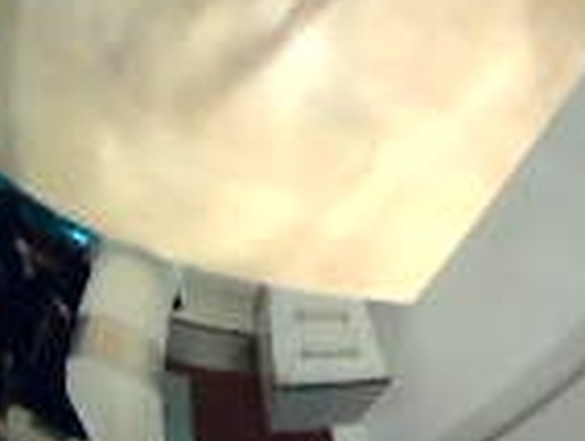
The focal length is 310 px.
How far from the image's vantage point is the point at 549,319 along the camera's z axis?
575 millimetres

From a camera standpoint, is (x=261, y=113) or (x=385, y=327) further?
(x=385, y=327)

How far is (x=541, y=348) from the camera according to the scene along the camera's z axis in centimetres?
59.1

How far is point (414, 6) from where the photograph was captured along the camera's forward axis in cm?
18.2

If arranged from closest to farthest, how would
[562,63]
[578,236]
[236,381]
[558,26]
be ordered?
1. [558,26]
2. [562,63]
3. [578,236]
4. [236,381]

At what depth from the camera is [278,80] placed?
0.748ft

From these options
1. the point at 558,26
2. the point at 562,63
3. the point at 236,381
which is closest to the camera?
the point at 558,26

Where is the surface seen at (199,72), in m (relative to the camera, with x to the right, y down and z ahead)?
(-0.075, -0.099, 0.227)

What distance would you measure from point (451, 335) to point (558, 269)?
0.44m

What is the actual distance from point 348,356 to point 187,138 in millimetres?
1025

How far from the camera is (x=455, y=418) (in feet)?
2.80

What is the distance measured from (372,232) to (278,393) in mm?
884

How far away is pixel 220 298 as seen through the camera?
5.209 ft

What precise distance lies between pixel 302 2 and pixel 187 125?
127 mm

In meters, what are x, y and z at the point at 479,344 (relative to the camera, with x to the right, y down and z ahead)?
(0.495, 0.395, 0.791)

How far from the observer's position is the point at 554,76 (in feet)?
0.66

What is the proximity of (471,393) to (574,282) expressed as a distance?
0.49 metres

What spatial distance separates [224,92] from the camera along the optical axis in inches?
9.30

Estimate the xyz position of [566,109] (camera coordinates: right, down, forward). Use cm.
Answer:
(68.6, -27.7, 54.4)

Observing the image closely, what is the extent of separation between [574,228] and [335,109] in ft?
2.23

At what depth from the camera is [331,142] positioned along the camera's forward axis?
0.26m

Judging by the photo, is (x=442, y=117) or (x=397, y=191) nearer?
(x=442, y=117)

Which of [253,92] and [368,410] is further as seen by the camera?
[368,410]
